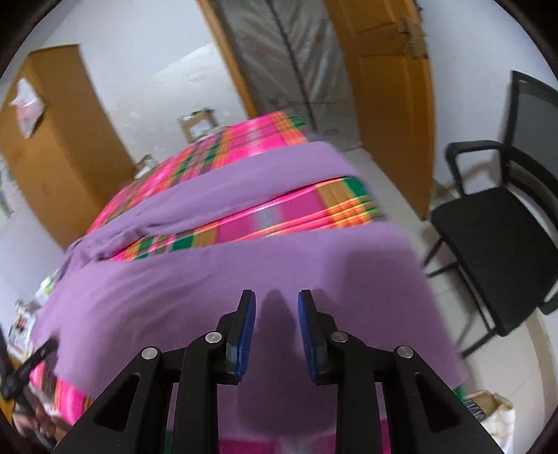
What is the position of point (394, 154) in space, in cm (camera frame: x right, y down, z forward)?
(71.2, -52.0, 110.0)

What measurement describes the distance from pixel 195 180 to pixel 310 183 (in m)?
0.217

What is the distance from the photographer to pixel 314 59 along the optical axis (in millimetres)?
1187

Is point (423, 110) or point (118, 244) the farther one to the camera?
point (423, 110)

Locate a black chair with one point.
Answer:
(495, 231)

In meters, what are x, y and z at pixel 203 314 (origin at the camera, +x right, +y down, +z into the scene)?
(-0.056, 0.056, 0.149)

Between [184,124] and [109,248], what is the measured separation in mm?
1211

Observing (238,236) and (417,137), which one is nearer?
(238,236)

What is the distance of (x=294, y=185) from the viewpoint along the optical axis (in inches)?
9.08

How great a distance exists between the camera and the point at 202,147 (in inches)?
21.75

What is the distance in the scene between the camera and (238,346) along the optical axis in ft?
0.240

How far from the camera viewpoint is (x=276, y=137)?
1.274 feet

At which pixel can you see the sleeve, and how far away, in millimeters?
[244,182], 252 millimeters

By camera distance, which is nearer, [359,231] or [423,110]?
[359,231]

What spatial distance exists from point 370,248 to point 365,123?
1656 mm

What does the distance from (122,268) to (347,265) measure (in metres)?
0.268

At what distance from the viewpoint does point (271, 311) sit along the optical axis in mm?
136

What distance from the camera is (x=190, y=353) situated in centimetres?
6.5

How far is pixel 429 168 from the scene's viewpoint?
0.785m
